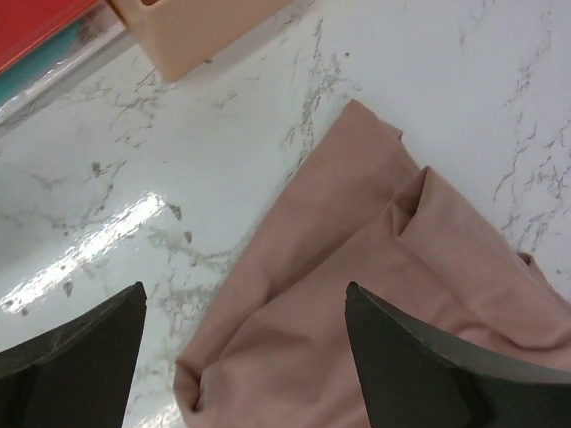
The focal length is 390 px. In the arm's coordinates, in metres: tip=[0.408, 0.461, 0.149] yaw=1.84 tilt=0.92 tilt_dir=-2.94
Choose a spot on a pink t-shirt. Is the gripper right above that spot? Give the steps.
Pink t-shirt: at (321, 345)
Going straight down, the gripper lands at: (229, 279)
Error right in the picture ≈ 0.063 m
Error up in the picture ≈ -0.046 m
Picture right, in the arm's axes = (cos(yaw), sin(yaw)) = (cos(1.84), sin(1.84)) = (-0.266, 0.964)
Picture up, in the arm's axes = (-sin(yaw), cos(yaw)) = (-0.964, -0.266)
Move = error right × picture right + error up × picture up = 0.063 × (-0.266, 0.964) + (-0.046) × (-0.964, -0.266) = (0.028, 0.073) m
New position = tip + move = (0.408, 0.461) + (0.028, 0.073) = (0.436, 0.534) m
Distance to move = √(0.028² + 0.073²) = 0.078 m
Lined up (within 0.02 m)? 0.078 ≥ 0.02, so no
